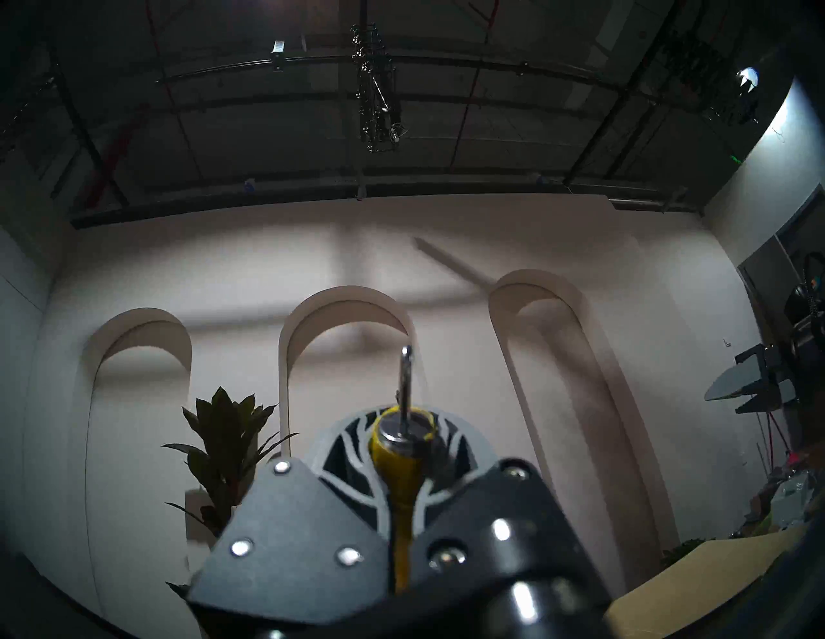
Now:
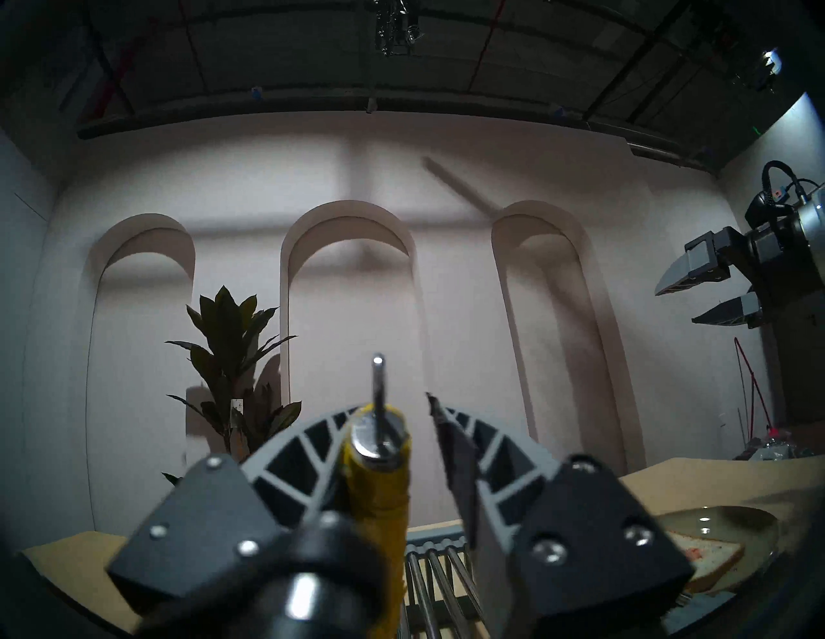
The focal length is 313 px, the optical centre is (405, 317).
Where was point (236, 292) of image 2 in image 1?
[233, 392]
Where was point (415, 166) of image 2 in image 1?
[407, 247]
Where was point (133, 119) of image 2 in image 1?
[127, 210]
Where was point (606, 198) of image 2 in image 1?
[596, 257]
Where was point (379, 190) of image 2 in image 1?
[374, 273]
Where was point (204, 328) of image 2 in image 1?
[200, 431]
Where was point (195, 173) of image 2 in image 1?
[191, 266]
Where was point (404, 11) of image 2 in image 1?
[386, 108]
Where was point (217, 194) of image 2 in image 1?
[213, 286]
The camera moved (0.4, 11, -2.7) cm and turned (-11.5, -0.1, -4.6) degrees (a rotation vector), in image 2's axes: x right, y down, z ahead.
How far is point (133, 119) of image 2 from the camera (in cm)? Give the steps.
Match in image 1: (127, 210)
Lens distortion: too large to triangulate
Estimated depth ≈ 183.0 cm
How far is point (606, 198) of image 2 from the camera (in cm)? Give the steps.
Match in image 1: (596, 257)
Lens distortion: too large to triangulate
Estimated depth ≈ 228.3 cm
